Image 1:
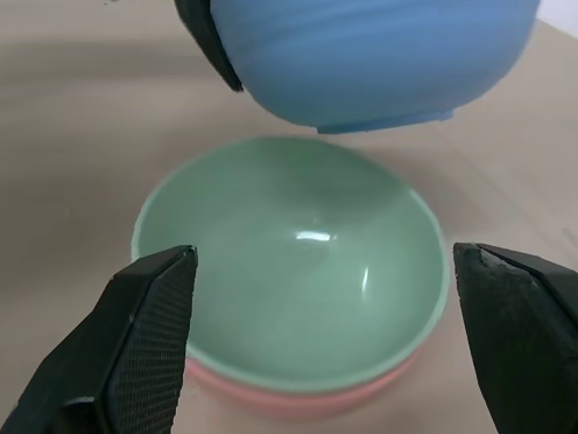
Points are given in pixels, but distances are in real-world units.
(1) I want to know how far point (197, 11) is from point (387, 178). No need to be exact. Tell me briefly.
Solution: Somewhere around 12 centimeters.
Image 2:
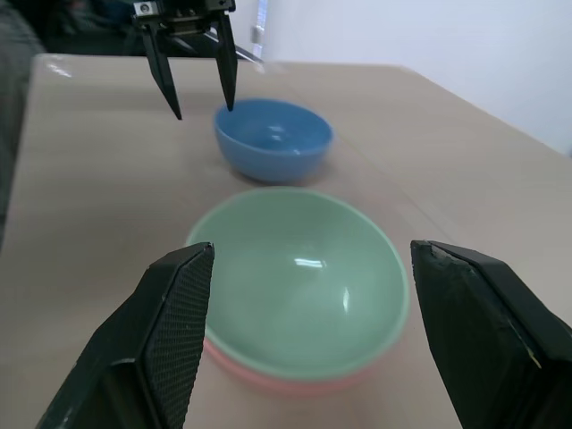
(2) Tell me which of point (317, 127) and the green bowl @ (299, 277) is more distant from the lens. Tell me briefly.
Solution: Point (317, 127) is deeper.
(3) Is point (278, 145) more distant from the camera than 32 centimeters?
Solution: Yep.
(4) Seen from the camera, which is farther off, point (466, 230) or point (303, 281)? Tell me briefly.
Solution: Probably point (466, 230).
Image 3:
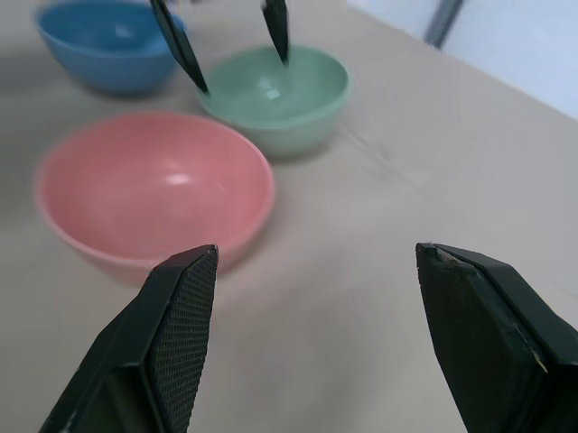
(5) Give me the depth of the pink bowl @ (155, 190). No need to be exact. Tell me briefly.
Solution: Its depth is about 28 centimeters.
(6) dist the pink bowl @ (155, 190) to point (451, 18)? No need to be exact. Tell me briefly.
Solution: Just about 81 centimeters.
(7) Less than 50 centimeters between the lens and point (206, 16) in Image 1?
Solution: Yep.
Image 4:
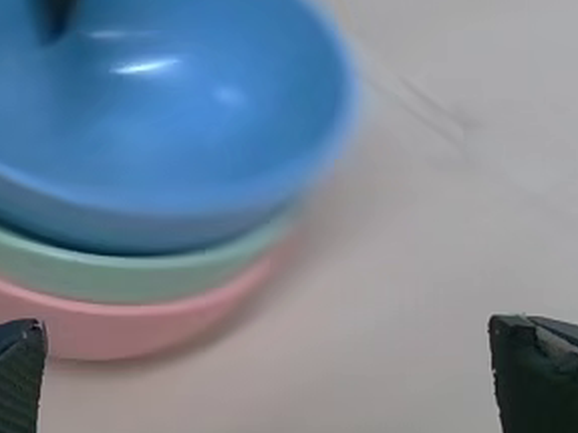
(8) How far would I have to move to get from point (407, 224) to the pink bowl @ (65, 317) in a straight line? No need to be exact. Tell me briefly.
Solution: roughly 18 centimeters
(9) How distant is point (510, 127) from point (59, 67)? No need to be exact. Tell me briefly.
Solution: Best guess: 24 centimeters.
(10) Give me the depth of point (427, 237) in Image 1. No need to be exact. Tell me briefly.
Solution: It's about 22 centimeters away.
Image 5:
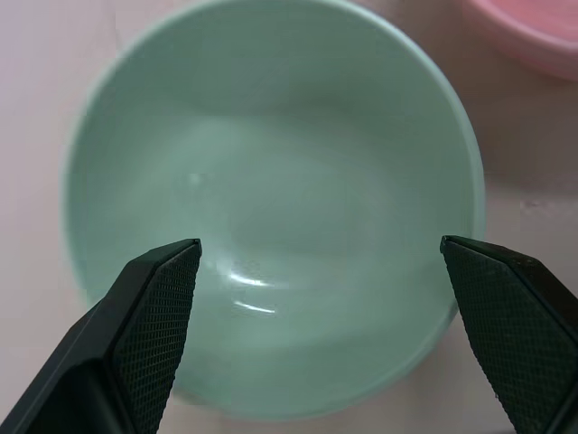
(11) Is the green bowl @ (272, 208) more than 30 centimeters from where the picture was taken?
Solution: Nope.
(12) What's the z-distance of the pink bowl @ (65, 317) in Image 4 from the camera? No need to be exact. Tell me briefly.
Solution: About 21 centimeters from the camera.
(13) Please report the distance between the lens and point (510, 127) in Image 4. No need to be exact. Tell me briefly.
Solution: Depth: 42 centimeters.
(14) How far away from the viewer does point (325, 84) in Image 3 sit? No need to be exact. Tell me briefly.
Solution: The camera is 36 centimeters from point (325, 84) in Image 3.
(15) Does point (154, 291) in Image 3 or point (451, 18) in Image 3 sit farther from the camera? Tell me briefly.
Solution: That's point (451, 18) in Image 3.
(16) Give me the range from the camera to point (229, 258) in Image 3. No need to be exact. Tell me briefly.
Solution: I'd say 22 centimeters.
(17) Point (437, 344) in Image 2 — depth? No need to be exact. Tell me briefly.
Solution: Somewhere near 8 centimeters.
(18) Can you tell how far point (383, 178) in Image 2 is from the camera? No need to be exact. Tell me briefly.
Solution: Close to 44 centimeters.
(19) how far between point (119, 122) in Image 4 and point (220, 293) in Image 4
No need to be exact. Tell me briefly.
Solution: Just about 10 centimeters.
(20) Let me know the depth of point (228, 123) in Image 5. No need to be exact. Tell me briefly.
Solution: Roughly 15 centimeters from the viewpoint.
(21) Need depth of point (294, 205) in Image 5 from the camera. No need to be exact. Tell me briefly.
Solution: That's 16 centimeters.
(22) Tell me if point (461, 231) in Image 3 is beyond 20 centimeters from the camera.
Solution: Yep.
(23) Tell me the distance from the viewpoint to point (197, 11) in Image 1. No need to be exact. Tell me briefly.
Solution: Its depth is about 21 centimeters.
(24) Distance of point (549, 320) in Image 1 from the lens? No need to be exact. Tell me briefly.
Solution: I'd estimate 7 centimeters.
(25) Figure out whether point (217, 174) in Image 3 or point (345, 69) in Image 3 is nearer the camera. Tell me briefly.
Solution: That would be point (217, 174) in Image 3.
